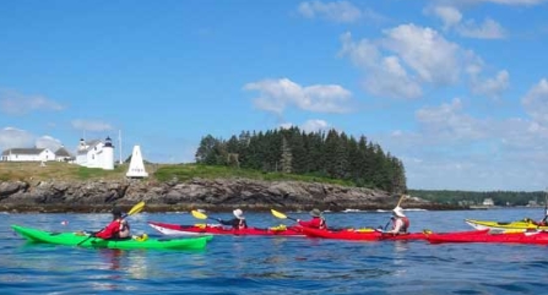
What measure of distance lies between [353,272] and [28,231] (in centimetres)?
1744

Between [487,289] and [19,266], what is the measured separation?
14.9 m

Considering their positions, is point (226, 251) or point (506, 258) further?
point (226, 251)

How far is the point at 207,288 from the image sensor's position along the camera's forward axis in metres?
17.3

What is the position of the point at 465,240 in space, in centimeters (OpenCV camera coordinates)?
(889, 433, 3108)

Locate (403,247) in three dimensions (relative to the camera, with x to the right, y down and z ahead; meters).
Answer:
(5.77, 4.46, 29.71)

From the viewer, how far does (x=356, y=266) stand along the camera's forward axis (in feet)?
74.8

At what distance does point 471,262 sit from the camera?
929 inches

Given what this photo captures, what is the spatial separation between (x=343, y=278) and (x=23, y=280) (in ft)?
29.3

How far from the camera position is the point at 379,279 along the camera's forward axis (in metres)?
19.0

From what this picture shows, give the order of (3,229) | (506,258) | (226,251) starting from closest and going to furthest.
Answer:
1. (506,258)
2. (226,251)
3. (3,229)

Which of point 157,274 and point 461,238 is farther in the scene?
point 461,238

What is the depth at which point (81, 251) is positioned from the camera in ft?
90.9

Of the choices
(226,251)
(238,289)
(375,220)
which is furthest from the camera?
(375,220)

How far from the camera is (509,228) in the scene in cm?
3885

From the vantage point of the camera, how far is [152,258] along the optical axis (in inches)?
979

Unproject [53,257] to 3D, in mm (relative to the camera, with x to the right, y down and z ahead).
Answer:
(-8222, 4115, 25070)

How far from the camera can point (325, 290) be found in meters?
16.9

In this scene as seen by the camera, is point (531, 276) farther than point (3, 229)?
No

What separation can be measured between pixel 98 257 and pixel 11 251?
17.8 feet

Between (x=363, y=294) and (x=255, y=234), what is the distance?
21.9 m

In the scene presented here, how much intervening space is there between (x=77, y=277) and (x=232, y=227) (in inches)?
755

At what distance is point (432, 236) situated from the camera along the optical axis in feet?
103
